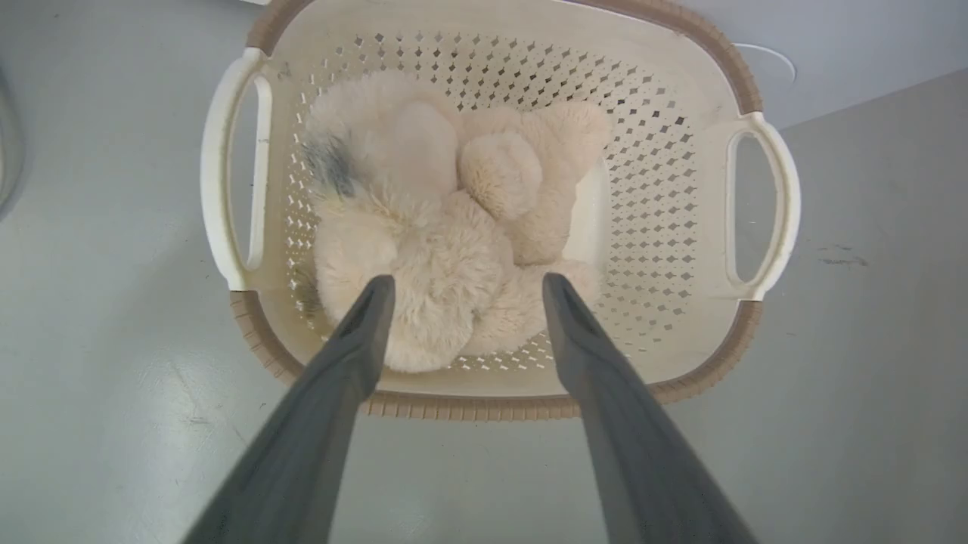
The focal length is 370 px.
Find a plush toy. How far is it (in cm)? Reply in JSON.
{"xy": [418, 224], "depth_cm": 15.1}
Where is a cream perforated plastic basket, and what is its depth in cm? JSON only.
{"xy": [633, 55], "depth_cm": 24.3}
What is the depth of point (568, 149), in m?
0.262
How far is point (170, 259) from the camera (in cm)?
30.8
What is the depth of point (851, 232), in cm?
42.6
